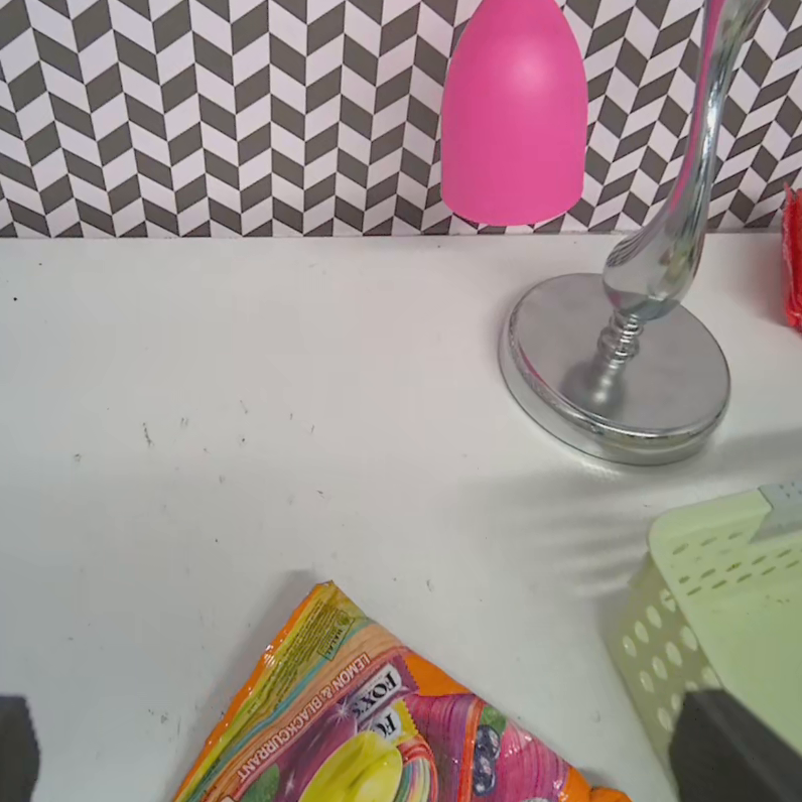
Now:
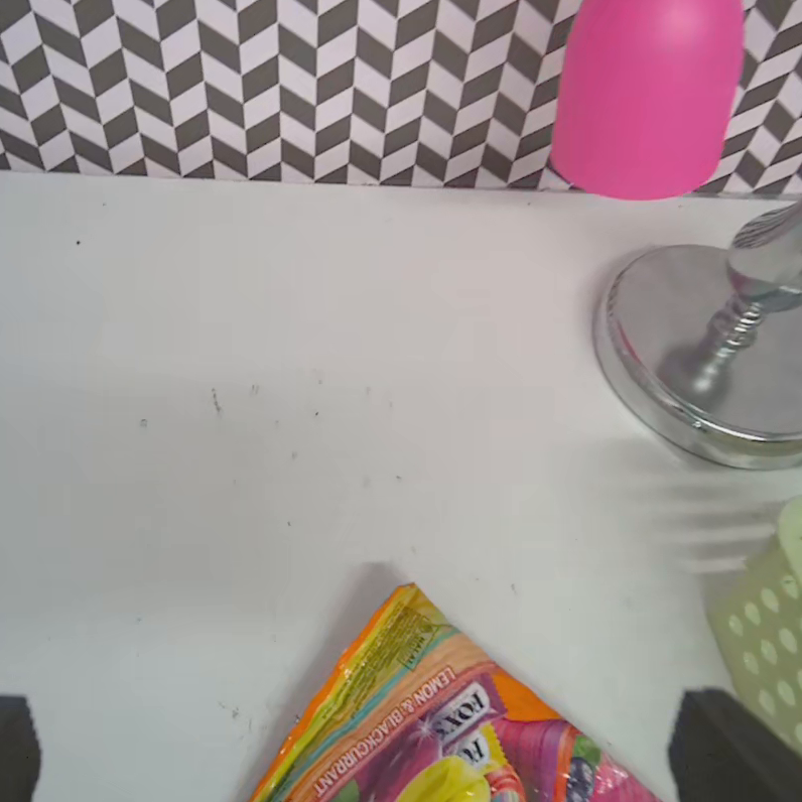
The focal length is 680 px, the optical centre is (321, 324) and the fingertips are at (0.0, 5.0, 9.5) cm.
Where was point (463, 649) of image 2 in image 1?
[378, 636]
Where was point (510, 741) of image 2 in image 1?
[421, 714]
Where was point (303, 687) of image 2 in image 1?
[229, 687]
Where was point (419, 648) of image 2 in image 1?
[337, 639]
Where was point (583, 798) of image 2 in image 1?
[490, 762]
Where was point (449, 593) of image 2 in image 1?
[365, 590]
